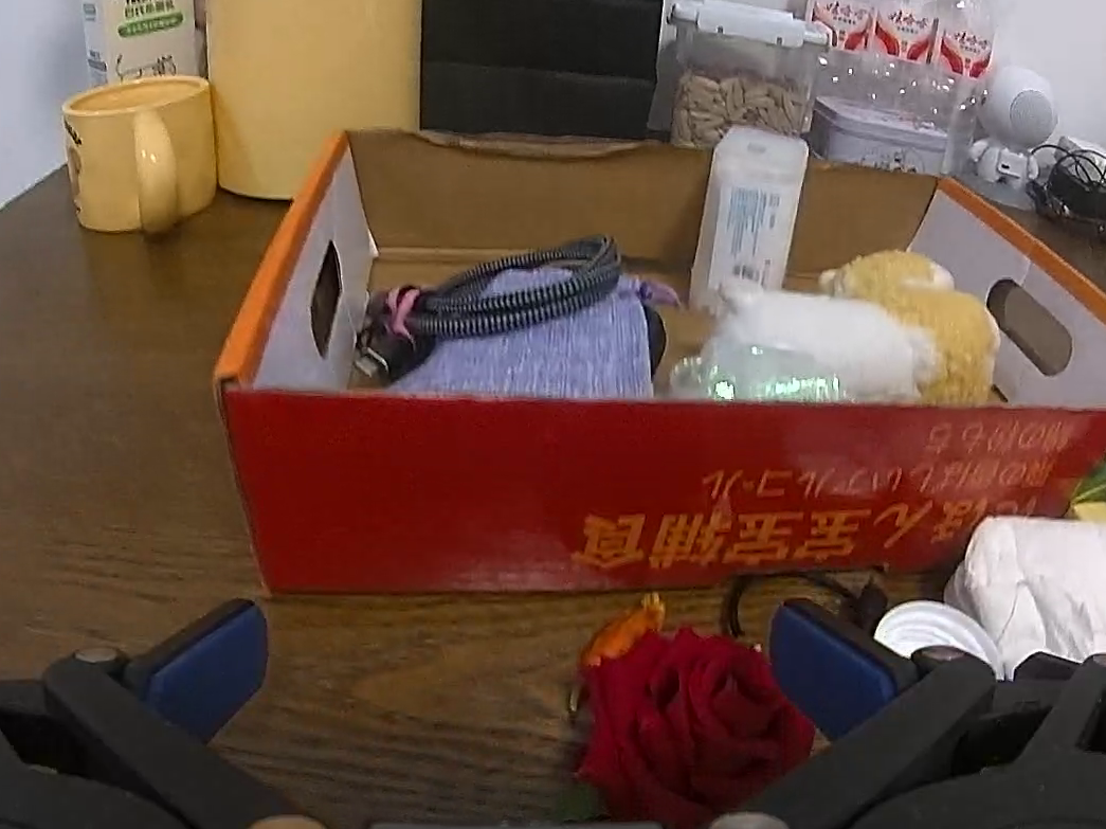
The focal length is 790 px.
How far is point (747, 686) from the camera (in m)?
0.160
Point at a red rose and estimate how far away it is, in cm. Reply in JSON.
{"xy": [693, 728], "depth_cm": 15.1}
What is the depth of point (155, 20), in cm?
47.5
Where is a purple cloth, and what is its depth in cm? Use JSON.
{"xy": [587, 356], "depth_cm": 26.3}
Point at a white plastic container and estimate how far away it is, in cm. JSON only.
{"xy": [758, 169], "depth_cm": 31.9}
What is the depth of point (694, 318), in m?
0.368
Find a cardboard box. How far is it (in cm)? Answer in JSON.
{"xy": [364, 489], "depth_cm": 19.0}
